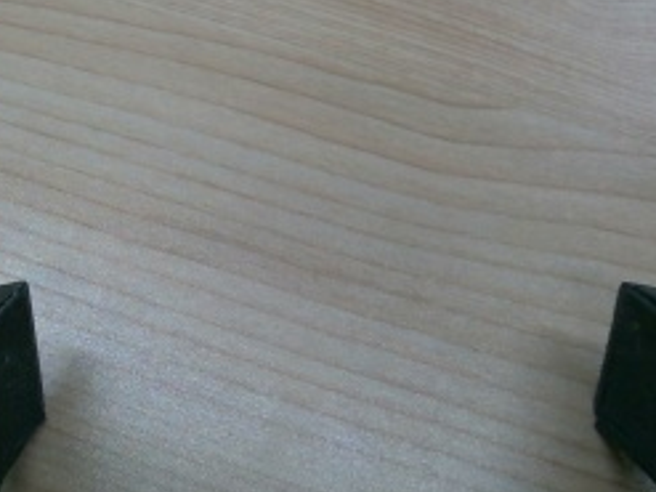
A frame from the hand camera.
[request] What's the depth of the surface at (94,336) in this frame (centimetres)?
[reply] 9.6 centimetres.
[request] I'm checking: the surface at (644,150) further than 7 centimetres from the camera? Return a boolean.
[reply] True
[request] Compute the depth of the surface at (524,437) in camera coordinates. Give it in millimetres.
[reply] 95 millimetres.
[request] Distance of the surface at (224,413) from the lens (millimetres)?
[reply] 92 millimetres.
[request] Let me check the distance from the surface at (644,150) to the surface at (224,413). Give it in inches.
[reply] 3.9 inches.
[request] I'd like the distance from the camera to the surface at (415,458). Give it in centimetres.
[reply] 9.2 centimetres.
